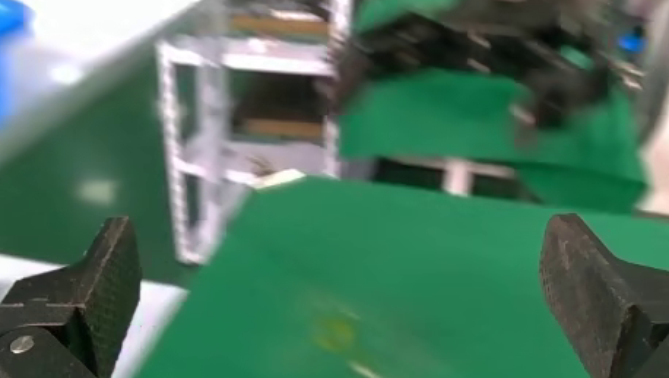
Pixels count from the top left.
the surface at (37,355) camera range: 9.9 cm
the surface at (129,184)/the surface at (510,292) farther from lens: the surface at (129,184)
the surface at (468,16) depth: 32.8 cm
